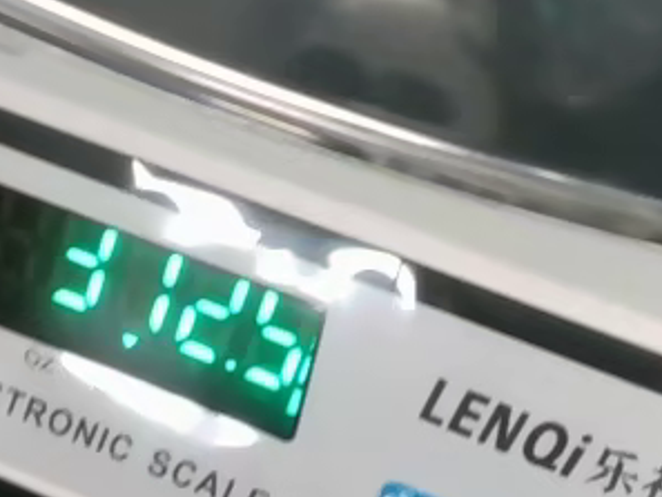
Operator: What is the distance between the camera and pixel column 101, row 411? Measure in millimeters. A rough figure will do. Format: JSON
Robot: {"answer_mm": 229}
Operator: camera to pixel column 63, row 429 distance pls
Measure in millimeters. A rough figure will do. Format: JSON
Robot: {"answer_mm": 232}
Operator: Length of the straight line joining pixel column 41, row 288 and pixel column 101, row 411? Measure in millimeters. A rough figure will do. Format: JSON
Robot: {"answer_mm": 23}
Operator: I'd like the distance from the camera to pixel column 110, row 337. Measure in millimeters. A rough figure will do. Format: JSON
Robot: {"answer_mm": 223}
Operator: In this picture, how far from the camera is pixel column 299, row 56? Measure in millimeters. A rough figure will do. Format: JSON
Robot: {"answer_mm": 188}
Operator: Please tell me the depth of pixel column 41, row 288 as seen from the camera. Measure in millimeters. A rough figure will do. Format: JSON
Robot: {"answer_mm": 224}
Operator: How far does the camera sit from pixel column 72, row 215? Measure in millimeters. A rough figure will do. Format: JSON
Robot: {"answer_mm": 217}
